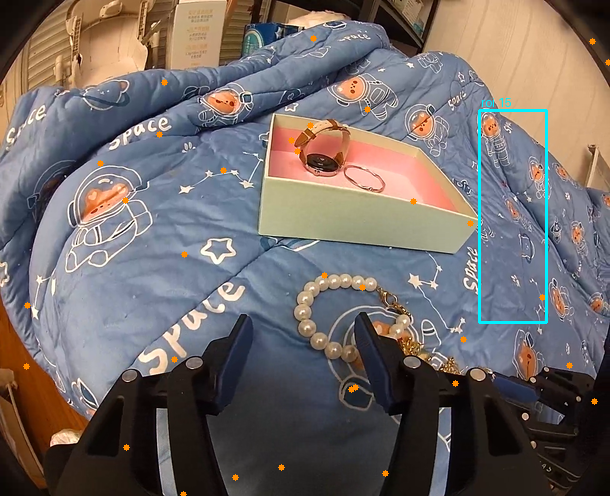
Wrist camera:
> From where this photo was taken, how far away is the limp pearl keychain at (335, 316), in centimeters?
13.6
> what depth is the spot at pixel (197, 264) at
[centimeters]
13.4
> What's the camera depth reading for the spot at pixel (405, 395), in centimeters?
6.1
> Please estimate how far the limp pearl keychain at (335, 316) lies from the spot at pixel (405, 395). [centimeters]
7.7
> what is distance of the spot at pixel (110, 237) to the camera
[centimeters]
12.0
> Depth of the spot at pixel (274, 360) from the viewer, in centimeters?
11.0
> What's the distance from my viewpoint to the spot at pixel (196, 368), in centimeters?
6.9
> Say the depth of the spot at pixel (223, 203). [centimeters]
17.4
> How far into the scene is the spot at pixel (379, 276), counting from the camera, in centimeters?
16.6
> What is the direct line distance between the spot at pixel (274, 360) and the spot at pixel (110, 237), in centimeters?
13.6
